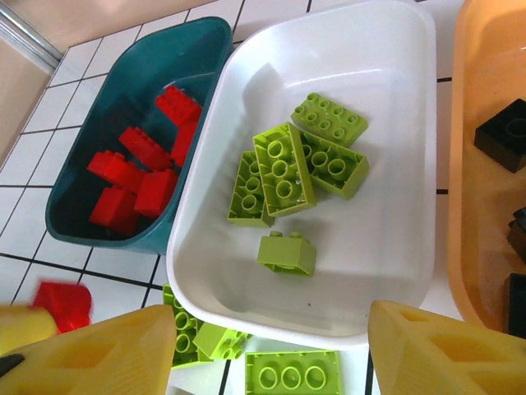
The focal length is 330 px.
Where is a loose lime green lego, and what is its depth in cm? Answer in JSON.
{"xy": [292, 378], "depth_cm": 20.7}
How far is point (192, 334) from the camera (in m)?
0.242
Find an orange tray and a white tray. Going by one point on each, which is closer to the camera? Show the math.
Orange tray: at (477, 214), depth ≈ 20.5 cm
White tray: at (386, 214), depth ≈ 23.2 cm
Depths: 20.5 < 23.2
Closer to the camera: orange tray
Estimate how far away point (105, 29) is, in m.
0.567
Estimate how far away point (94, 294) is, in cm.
32.7
